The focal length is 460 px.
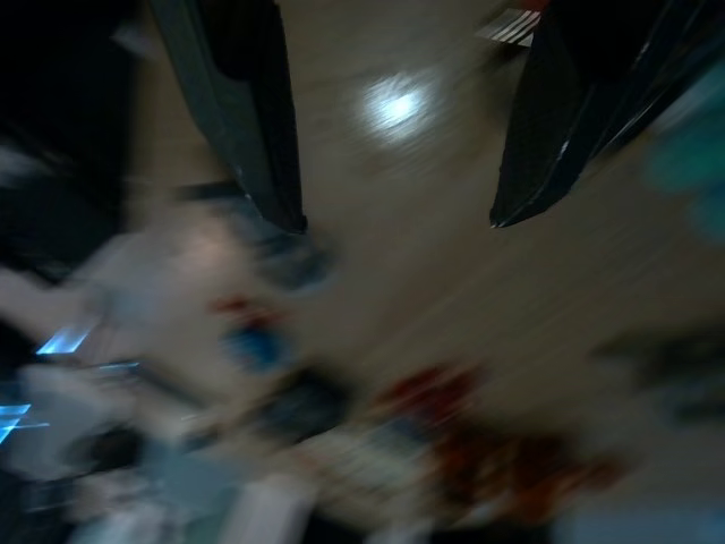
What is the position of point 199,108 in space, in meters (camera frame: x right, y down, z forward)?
(-0.025, -0.025, 0.071)

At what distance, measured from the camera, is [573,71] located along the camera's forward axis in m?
0.069

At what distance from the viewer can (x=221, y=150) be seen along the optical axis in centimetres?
7.7

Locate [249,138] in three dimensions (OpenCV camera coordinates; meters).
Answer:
(-0.018, -0.021, 0.074)

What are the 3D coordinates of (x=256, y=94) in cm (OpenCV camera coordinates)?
(-1.6, -2.5, 6.8)

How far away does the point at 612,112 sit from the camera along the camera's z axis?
2.75 inches

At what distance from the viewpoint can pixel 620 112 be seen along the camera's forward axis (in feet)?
0.230

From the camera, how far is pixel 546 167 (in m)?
0.084

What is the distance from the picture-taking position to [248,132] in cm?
7.3

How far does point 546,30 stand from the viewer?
0.260ft

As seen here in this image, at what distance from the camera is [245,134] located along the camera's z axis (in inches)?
2.88

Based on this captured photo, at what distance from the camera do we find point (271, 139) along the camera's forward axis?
0.077m
